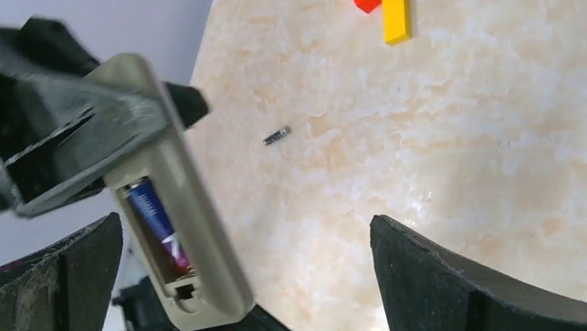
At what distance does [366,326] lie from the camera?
0.425 metres

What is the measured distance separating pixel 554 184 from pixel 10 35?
1.267 feet

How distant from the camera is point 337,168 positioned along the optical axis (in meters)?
0.481

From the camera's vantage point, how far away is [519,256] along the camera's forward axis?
1.133ft

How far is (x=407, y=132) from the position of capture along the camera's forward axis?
429mm

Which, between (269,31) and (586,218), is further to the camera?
(269,31)

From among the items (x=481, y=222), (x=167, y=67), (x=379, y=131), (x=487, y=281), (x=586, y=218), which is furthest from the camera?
(x=167, y=67)

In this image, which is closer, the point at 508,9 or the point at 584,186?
the point at 584,186

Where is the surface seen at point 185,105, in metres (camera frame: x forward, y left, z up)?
(0.184, 0.049, 0.028)

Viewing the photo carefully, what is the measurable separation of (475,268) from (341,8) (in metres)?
0.469

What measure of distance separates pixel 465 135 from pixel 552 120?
0.220 ft

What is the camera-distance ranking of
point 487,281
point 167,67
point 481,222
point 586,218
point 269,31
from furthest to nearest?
point 167,67 → point 269,31 → point 481,222 → point 586,218 → point 487,281

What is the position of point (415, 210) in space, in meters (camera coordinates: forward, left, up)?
(0.410, -0.117, -0.044)

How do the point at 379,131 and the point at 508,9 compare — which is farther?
the point at 379,131

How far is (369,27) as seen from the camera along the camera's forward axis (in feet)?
1.580

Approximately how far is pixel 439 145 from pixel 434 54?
93mm

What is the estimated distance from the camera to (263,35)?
0.610 metres

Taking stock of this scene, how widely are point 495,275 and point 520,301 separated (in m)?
0.019

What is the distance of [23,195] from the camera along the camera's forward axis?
169 mm

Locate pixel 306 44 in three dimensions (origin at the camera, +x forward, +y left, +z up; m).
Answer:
(0.546, -0.016, 0.160)

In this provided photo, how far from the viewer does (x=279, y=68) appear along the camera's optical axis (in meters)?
0.575

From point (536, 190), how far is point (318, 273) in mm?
235

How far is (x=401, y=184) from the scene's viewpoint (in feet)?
1.392
